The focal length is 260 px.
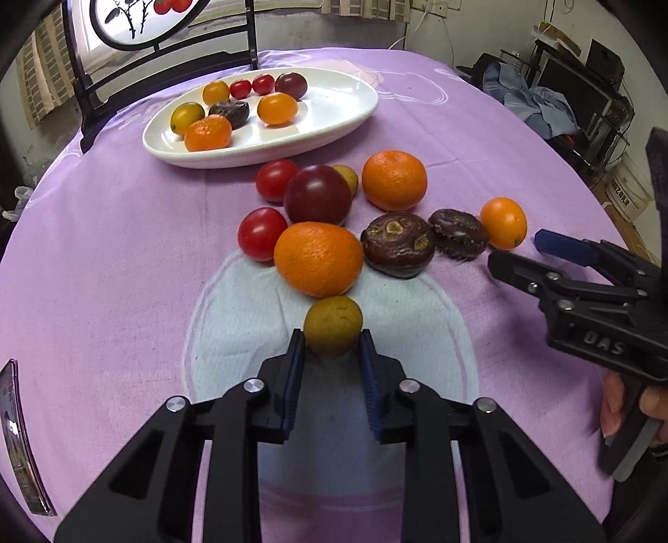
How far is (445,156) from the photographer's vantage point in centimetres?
21.8

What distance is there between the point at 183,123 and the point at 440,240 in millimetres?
259

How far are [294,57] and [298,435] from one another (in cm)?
58.6

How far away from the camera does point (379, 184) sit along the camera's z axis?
0.156m

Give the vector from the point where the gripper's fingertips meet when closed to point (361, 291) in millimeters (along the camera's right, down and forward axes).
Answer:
(18, -26, 13)

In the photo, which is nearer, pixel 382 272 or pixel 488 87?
pixel 382 272

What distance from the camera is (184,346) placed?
0.401 feet

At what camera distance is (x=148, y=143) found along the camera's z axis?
17.1cm

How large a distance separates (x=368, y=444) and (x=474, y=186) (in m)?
0.219

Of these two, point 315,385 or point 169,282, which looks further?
point 169,282

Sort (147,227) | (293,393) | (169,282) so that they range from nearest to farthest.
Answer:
(293,393) → (169,282) → (147,227)

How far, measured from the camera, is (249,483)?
0.042 metres

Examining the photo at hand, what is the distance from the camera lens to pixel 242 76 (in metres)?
0.274

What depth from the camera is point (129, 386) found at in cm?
10.6

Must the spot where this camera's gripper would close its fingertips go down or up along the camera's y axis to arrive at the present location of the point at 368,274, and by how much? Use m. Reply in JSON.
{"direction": "up", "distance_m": 0.035}

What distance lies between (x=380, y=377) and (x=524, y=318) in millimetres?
123

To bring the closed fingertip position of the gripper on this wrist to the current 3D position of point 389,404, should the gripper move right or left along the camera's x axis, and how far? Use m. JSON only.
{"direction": "right", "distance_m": 0.019}

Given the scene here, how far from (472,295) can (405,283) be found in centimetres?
4.6

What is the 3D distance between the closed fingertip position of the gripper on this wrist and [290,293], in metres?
0.034

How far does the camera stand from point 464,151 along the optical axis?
0.740 ft

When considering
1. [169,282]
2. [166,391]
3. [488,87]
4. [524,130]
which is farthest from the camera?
[488,87]

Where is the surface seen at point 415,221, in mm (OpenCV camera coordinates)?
(50, -31, 143)

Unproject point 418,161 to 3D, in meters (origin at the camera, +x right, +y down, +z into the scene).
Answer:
(0.061, -0.077, 0.157)

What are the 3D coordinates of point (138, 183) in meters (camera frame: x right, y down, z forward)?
(-0.189, -0.090, 0.189)

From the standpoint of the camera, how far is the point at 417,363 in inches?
4.84
